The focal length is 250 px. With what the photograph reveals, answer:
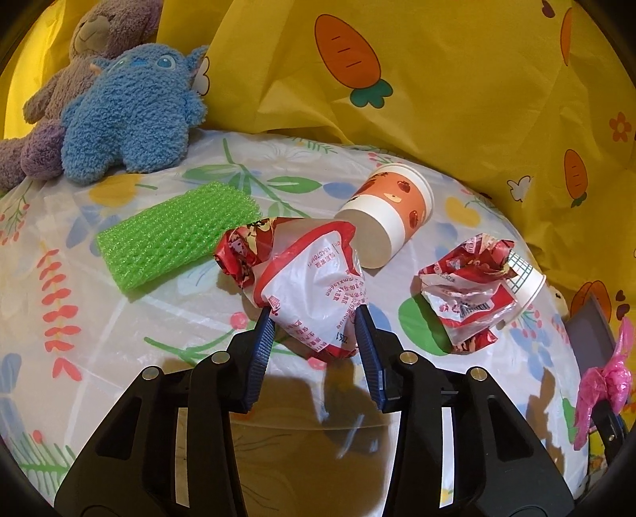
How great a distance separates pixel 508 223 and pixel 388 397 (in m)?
0.44

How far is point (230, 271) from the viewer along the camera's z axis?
12.5 cm

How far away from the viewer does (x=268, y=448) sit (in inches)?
3.58

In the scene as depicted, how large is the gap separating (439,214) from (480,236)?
153mm

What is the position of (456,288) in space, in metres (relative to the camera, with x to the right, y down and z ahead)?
(0.106, 0.026, 0.158)

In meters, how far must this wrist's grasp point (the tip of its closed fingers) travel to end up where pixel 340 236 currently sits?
0.05

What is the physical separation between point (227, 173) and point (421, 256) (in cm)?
21.5

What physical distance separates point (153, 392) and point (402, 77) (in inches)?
16.51

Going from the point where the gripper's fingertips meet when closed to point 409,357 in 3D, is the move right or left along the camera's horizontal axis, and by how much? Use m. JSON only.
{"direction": "right", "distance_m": 0.033}

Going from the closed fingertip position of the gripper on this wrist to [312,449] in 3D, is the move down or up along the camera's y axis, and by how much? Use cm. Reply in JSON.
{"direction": "down", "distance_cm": 6.7}

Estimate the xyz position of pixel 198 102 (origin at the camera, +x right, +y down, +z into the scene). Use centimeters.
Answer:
(-13.9, -18.1, 22.3)

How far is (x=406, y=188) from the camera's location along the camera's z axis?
0.18 metres

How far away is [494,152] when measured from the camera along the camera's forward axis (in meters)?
0.27

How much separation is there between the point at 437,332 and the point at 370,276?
0.07 meters

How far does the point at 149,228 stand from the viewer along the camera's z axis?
0.407 feet

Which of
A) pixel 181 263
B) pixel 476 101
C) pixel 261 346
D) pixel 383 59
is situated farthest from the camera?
pixel 383 59

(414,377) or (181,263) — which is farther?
(181,263)

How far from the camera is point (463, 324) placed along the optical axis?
0.484 feet

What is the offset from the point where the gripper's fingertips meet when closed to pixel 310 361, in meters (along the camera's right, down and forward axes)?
(-0.002, 0.028, 0.002)

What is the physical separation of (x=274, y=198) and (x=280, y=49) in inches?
7.02

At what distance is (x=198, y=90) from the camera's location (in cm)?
23.1

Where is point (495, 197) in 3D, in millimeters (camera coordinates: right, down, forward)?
(332, -102, 344)

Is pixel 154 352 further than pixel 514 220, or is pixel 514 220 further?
pixel 514 220

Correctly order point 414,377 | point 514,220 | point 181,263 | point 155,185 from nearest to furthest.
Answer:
point 414,377 → point 181,263 → point 155,185 → point 514,220

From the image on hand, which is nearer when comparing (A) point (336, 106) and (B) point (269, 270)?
(B) point (269, 270)

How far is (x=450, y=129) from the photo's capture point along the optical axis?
0.29 meters

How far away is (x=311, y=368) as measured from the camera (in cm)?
12.9
